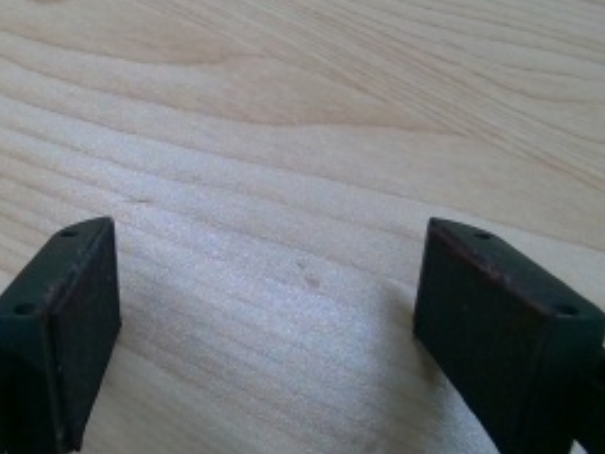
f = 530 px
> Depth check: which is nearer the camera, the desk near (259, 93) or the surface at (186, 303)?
The surface at (186, 303) sits closer.
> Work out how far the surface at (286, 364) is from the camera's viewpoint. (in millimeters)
Looks like 108 millimeters.
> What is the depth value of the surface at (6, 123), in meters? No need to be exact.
The camera is 0.13 meters from the surface at (6, 123).
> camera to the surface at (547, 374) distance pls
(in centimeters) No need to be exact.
About 7 centimeters.
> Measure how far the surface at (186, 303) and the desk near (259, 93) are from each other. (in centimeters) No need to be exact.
Just about 6 centimeters.
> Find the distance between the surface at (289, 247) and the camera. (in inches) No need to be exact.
It's about 5 inches away.
